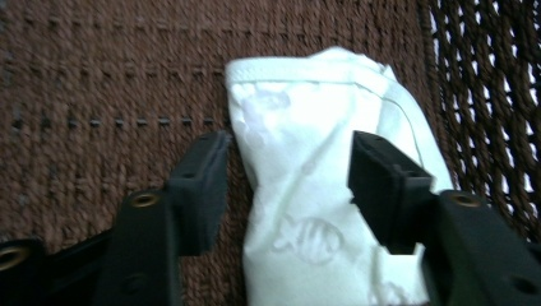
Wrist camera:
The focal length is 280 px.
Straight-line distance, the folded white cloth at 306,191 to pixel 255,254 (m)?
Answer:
0.036
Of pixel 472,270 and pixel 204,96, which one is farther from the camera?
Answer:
pixel 204,96
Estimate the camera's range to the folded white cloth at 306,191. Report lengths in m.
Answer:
0.127
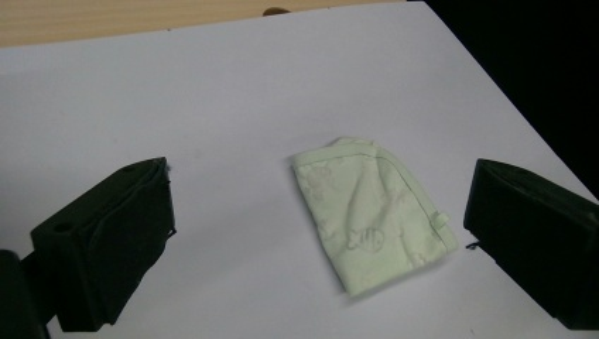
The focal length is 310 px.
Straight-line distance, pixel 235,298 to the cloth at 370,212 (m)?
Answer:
0.126
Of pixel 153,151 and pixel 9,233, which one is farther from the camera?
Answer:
pixel 153,151
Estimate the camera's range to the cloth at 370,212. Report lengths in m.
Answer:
0.258
